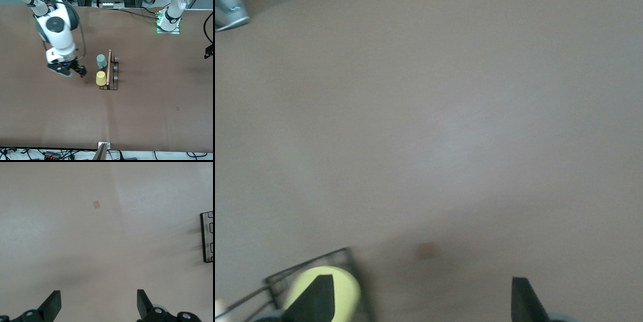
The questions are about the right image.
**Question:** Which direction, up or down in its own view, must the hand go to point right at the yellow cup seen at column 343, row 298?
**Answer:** Down

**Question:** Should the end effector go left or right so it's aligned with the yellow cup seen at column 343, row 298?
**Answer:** Left

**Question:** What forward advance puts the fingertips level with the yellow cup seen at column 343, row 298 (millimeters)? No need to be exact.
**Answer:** 169 millimeters

